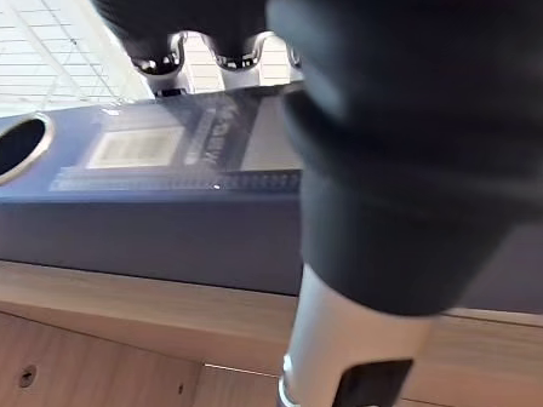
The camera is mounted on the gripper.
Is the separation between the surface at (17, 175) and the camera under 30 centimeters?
yes
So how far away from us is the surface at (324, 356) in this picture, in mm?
Roughly 66 millimeters.
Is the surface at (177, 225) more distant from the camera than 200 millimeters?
no
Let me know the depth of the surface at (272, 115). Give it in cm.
Depth: 11.3 centimeters.
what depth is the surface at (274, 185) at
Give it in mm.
The surface at (274, 185) sits about 96 millimeters away.
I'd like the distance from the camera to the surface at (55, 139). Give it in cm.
It's roughly 14.2 centimeters from the lens.
